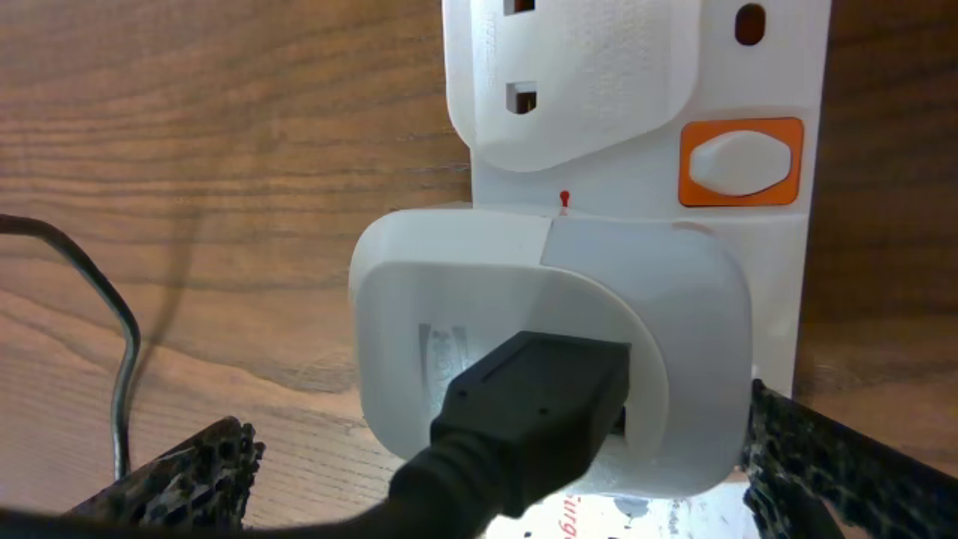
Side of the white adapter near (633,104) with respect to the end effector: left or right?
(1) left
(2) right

(2) right

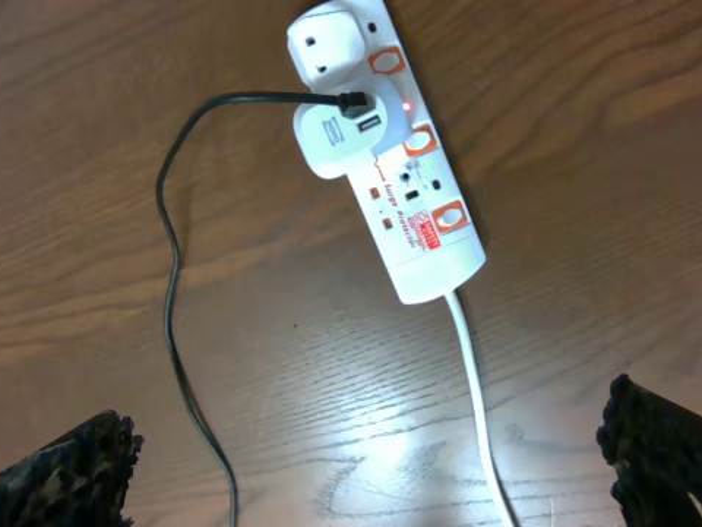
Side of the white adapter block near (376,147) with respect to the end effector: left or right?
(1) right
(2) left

(1) right

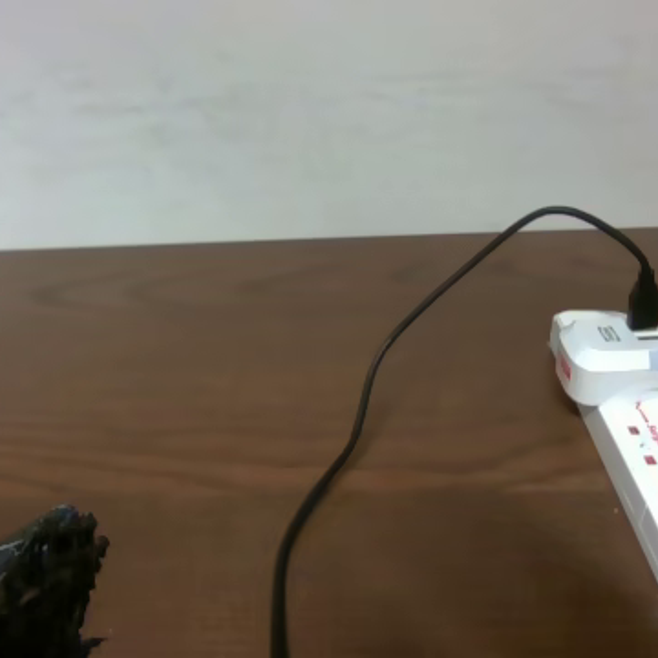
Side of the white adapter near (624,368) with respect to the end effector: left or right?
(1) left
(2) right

(2) right

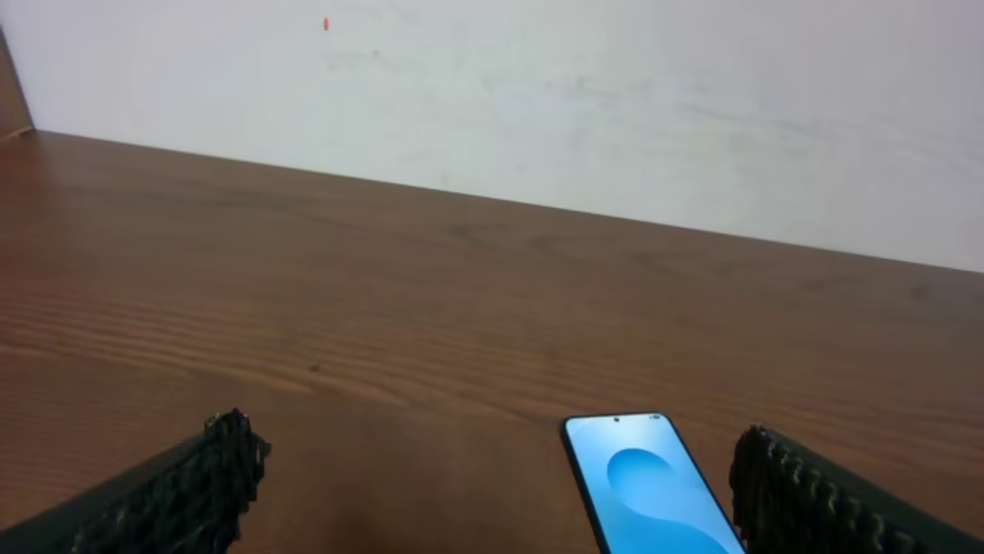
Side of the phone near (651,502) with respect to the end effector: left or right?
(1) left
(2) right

(2) right

